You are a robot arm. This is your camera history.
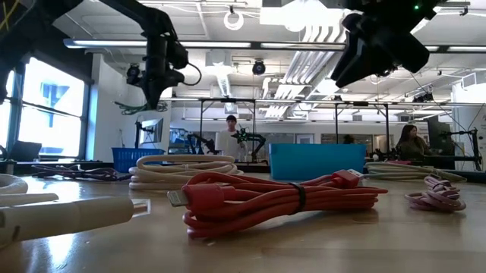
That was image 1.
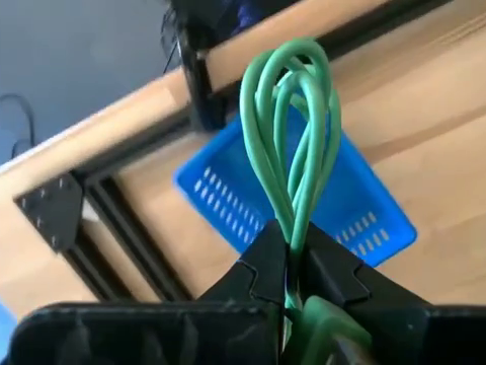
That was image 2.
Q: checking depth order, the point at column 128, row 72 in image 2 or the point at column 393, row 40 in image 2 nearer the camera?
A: The point at column 393, row 40 in image 2.
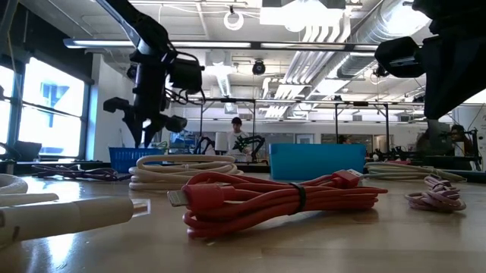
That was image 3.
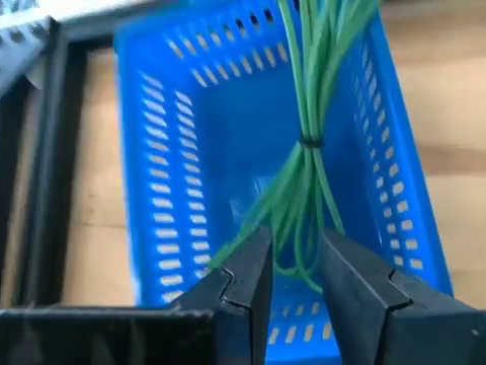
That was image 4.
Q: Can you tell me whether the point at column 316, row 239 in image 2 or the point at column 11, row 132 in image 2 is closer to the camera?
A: The point at column 316, row 239 in image 2.
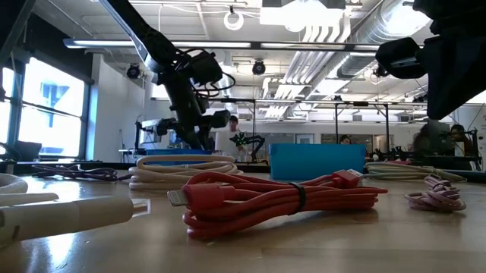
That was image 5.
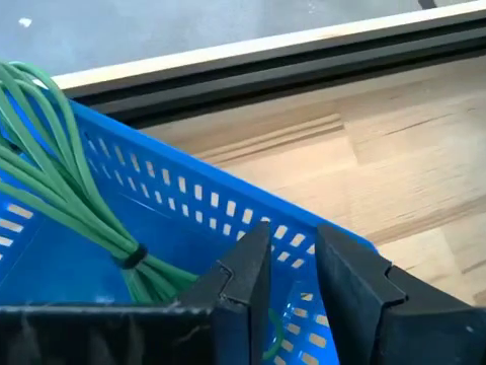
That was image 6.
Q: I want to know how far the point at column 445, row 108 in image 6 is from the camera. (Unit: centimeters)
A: 19.5 centimeters.
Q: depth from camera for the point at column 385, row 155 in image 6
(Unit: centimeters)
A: 18.4 centimeters.
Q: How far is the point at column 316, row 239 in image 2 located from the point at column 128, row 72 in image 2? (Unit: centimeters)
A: 109.0 centimeters.
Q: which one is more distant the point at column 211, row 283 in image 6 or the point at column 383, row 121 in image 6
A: The point at column 383, row 121 in image 6.
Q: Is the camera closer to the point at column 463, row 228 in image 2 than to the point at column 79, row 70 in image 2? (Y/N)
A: Y.
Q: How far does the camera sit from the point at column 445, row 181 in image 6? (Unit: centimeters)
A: 17.9 centimeters.
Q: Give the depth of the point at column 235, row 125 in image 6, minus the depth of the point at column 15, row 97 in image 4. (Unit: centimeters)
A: -5.7 centimeters.
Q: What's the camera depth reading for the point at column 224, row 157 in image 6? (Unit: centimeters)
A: 18.1 centimeters.
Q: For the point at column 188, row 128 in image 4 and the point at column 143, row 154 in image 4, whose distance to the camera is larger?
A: The point at column 188, row 128 in image 4.
